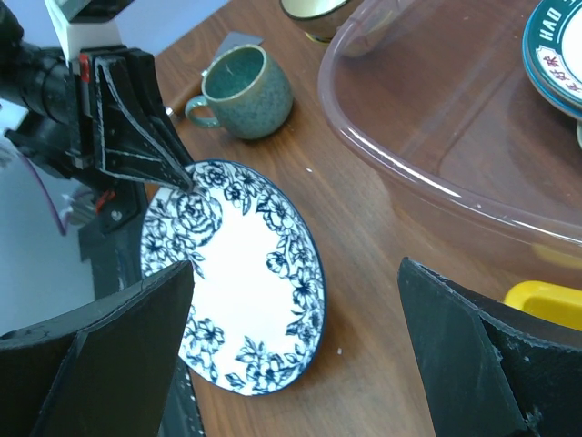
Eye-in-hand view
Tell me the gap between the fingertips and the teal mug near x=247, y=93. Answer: 32.3 centimeters
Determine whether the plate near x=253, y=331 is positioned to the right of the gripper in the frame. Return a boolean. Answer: false
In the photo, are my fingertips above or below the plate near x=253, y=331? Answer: above
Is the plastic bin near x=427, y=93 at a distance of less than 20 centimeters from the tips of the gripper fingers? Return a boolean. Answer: false
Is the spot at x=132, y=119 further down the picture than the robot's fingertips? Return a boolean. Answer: false
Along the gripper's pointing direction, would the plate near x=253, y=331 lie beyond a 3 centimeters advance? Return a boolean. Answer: true
